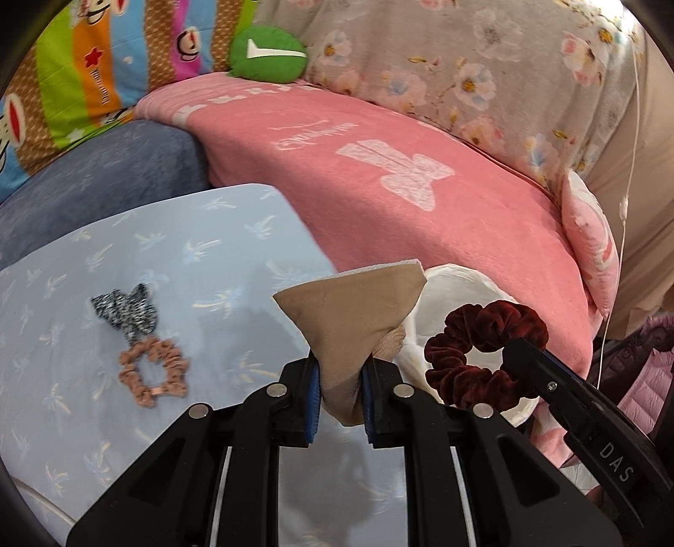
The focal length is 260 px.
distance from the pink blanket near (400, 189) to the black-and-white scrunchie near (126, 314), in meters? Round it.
Around 0.43 meters.

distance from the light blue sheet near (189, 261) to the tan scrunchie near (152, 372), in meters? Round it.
Around 0.14 meters.

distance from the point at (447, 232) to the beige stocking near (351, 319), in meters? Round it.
Around 0.34 meters.

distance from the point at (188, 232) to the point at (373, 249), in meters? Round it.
Around 0.29 meters.

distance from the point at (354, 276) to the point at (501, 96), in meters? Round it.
Around 0.94 meters.

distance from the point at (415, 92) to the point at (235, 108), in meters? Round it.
Around 0.65 meters.

